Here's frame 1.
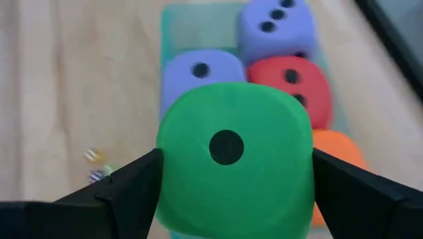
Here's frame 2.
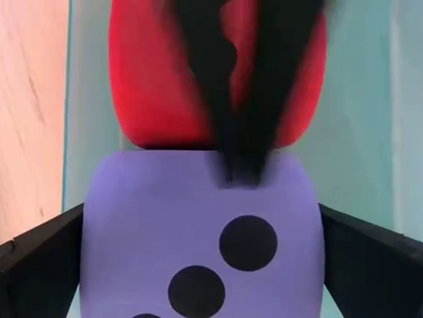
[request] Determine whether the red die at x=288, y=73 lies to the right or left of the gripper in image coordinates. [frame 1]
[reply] right
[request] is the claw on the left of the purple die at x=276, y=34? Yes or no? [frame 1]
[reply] Yes.
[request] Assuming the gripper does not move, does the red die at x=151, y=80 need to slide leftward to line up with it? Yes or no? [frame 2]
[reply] No.
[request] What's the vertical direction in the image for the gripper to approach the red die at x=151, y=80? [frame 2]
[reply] up
